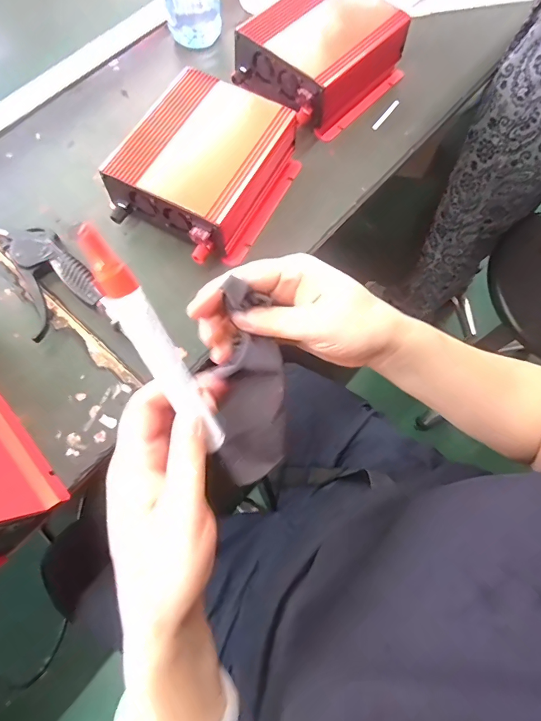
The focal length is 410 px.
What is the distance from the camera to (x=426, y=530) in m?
0.243

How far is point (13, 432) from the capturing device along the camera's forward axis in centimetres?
37.3

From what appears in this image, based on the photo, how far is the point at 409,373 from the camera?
0.307 meters

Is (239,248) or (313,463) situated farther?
(313,463)

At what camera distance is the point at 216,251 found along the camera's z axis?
42.9cm

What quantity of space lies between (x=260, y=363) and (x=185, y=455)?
0.258 feet

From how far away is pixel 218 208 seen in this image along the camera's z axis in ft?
1.299

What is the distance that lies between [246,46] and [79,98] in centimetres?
22.2

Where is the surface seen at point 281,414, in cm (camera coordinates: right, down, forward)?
(0.8, 3.8, 28.4)

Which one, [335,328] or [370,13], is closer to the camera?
[335,328]

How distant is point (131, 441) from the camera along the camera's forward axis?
8.80 inches

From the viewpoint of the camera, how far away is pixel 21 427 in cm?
38.5

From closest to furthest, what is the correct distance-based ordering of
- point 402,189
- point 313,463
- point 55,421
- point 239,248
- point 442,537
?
point 442,537 < point 55,421 < point 239,248 < point 313,463 < point 402,189

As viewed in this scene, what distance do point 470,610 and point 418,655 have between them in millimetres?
33

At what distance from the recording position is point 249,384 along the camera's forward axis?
10.73 inches

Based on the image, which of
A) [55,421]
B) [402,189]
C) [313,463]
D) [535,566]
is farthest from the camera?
[402,189]

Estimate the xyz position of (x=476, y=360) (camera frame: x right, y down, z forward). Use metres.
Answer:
(0.157, 0.000, 0.309)

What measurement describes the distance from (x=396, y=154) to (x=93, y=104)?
0.388 meters

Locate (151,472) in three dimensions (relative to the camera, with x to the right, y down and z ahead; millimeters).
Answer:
(-63, 59, 216)

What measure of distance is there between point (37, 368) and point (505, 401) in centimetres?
43.3

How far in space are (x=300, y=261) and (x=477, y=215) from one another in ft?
1.829

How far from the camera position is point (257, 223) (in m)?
0.462

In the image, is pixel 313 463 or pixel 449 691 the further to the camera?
pixel 313 463
